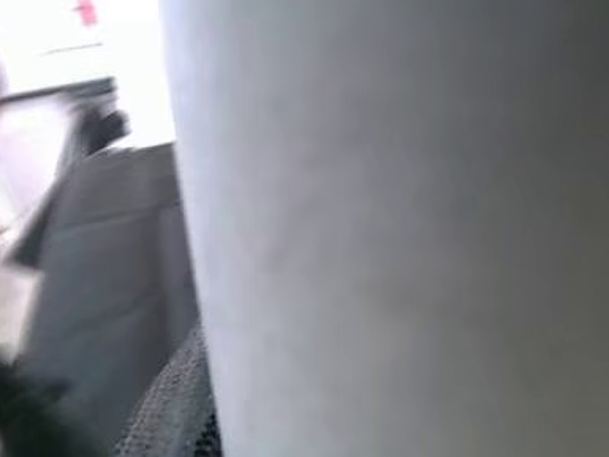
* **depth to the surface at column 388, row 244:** 2.0 inches
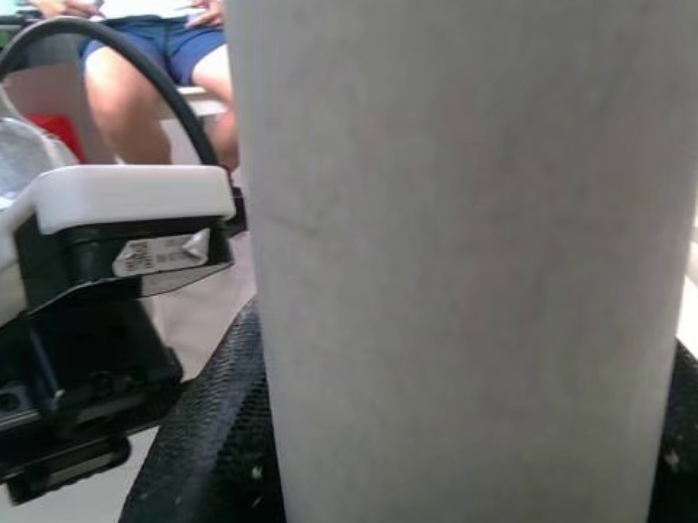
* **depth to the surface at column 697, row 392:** 2.5 inches
